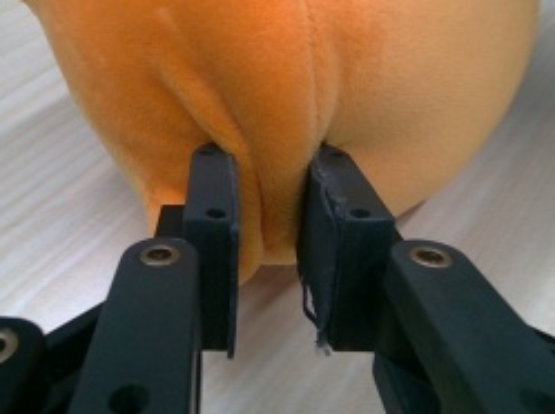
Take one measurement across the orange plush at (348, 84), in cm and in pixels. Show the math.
Actual size: about 12.0 cm
Endpoints: (67, 84), (518, 84)
Apparent size = 518 - 67 = 451 px
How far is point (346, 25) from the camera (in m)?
0.103
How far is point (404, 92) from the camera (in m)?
0.112
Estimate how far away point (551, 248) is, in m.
0.140
